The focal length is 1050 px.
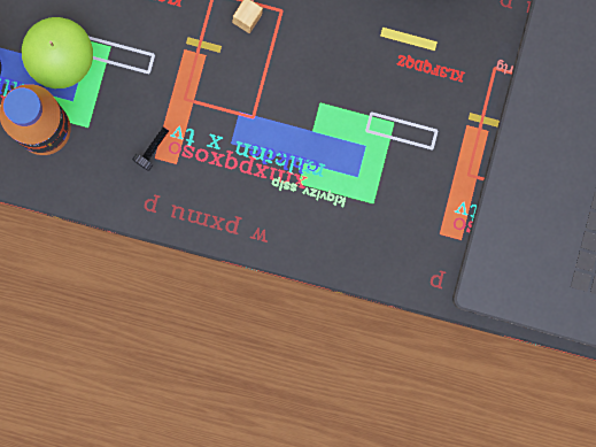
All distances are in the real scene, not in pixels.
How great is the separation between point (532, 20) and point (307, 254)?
0.306 meters

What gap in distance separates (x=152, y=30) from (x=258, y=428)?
2.942 ft

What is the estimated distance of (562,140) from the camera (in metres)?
0.988

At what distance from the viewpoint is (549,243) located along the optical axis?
98.0 centimetres

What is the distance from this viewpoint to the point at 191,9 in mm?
983

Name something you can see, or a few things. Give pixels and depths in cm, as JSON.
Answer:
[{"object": "bolt", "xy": [151, 151], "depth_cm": 95.8}]

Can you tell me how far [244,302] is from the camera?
5.653ft

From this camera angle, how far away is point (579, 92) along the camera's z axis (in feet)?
3.259

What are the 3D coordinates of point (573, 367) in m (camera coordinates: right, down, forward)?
(0.457, 0.238, 1.757)

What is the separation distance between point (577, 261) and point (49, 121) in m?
0.494

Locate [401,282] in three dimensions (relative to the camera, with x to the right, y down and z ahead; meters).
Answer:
(0.096, 0.055, 0.978)

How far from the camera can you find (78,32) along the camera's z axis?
92.5cm

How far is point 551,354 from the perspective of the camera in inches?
69.13

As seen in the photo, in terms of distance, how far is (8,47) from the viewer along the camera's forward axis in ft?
3.173
